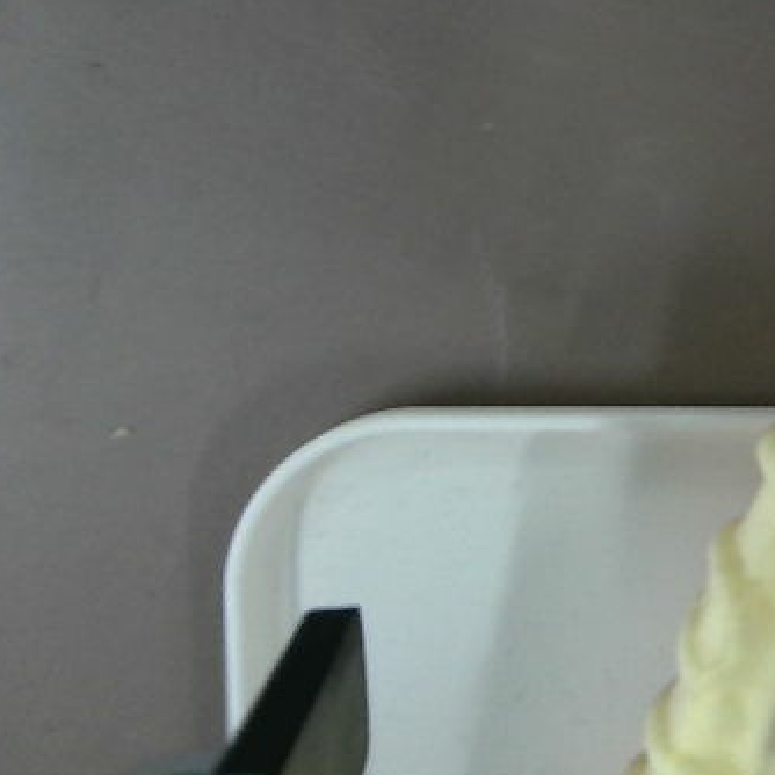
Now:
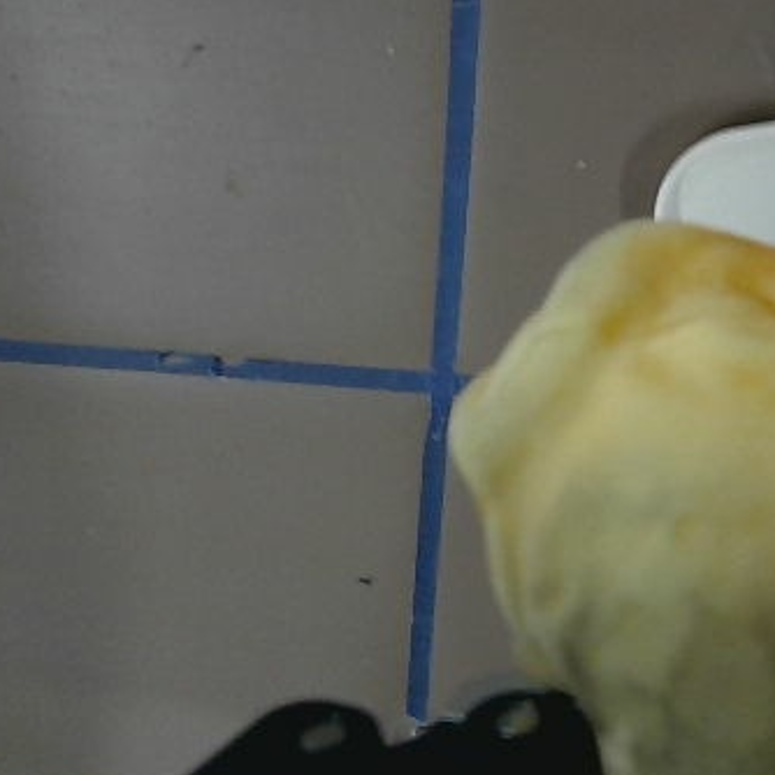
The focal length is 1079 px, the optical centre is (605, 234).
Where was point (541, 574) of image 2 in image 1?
moved
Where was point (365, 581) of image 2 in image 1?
out of view
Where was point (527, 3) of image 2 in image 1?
[63, 112]
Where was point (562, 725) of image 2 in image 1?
on the gripper
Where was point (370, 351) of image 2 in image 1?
out of view
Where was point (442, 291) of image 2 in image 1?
out of view
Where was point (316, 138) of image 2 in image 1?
out of view
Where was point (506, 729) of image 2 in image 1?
on the gripper
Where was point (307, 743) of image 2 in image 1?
on the gripper
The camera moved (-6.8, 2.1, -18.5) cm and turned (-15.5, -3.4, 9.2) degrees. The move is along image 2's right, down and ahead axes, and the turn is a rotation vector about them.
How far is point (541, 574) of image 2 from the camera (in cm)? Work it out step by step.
Match in image 1: it moved, so can't triangulate
Estimated depth ~ 14.0 cm
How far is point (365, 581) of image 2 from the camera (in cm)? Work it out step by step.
Match in image 1: out of view, so can't triangulate
Estimated depth ~ 47.5 cm
